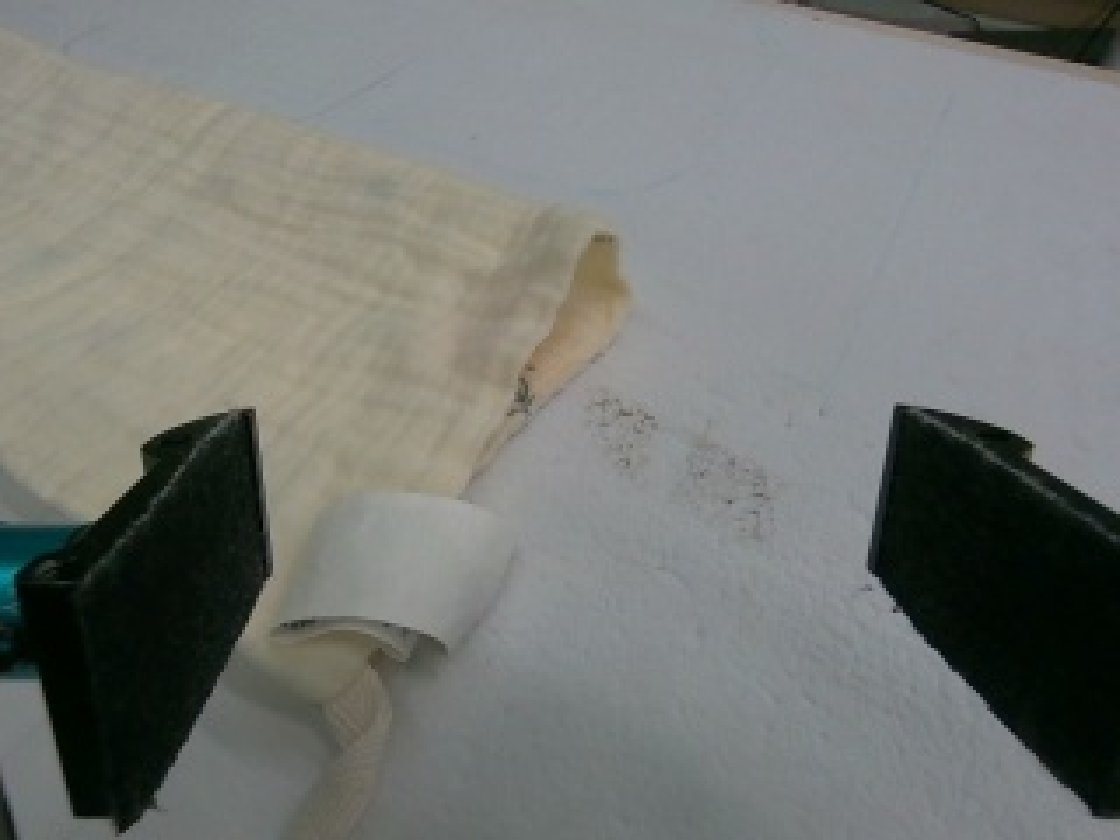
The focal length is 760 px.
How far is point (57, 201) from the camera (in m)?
0.239
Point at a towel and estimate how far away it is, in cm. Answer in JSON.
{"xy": [117, 260], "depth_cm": 22.1}
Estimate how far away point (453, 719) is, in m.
0.136
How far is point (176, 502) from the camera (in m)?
0.078
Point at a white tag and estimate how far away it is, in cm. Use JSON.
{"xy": [400, 575], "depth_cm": 13.8}
